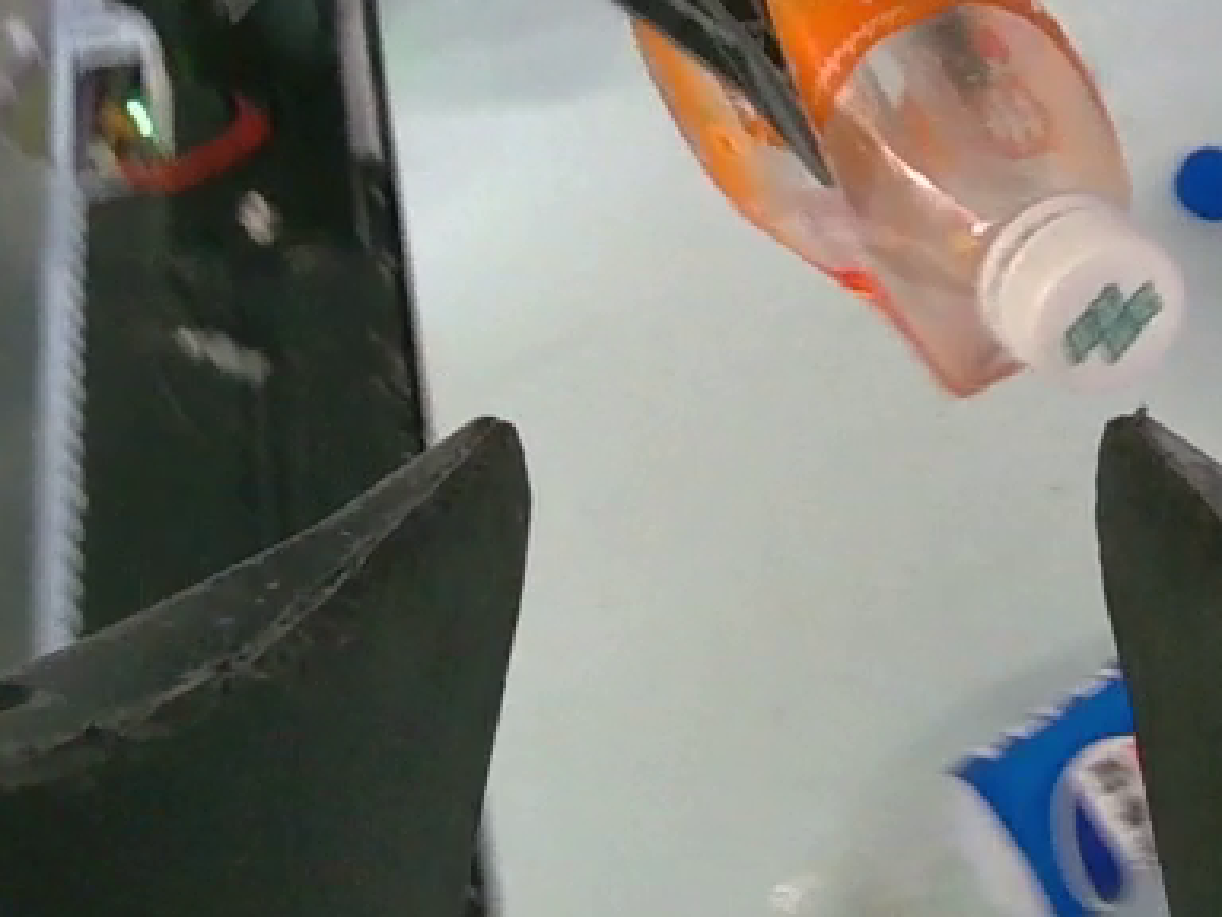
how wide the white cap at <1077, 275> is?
3.4 centimeters

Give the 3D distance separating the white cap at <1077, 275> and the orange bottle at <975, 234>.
2.3 centimeters

